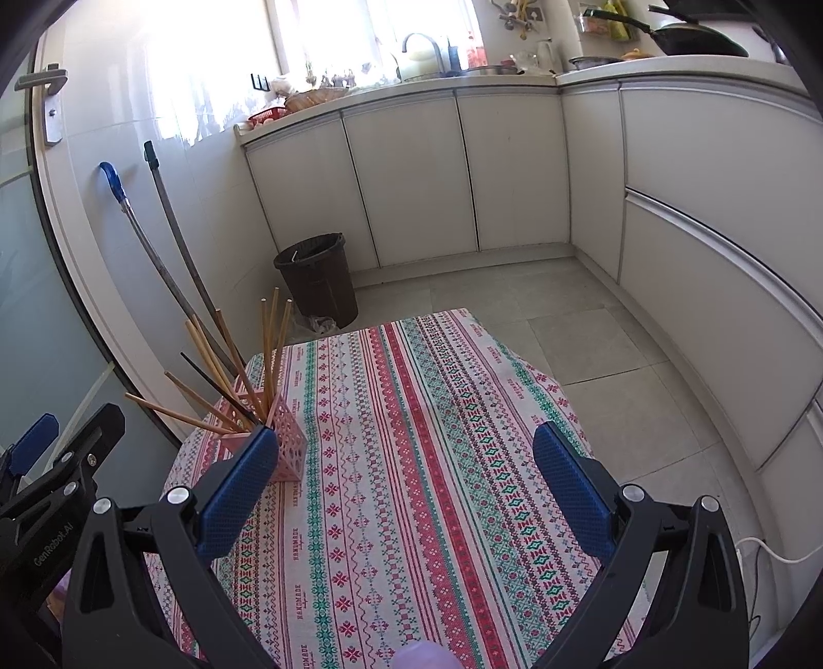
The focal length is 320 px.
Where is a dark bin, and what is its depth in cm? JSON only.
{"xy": [312, 265], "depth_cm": 96.0}
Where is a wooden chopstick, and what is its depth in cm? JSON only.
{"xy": [190, 421], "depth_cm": 27.3}
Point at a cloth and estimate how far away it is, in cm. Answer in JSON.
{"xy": [421, 523], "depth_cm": 29.1}
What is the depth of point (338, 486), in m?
0.347
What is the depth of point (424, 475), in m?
0.339
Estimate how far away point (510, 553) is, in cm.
24.4
